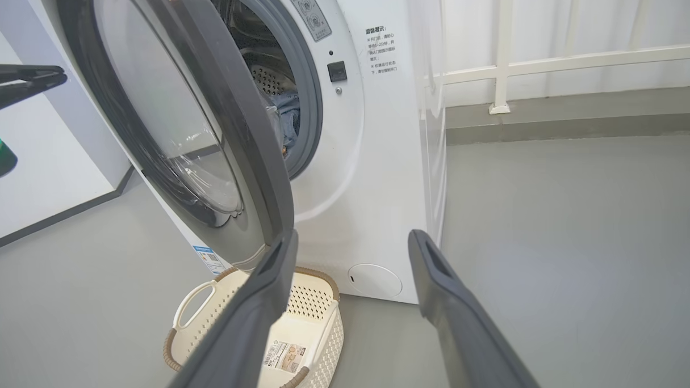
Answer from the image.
Question: Compute the depth of the washing machine at x=372, y=175 in camera coordinates. (in inches) Round it.
Answer: The estimated depth of the washing machine at x=372, y=175 from the camera is 15 inches.

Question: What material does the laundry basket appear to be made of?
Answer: The basket appears to be made of plastic.

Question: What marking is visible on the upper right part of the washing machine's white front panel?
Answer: Several lines of small, dark printed text are visible there.

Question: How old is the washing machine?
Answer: The age of the washing machine cannot be determined from the photo.

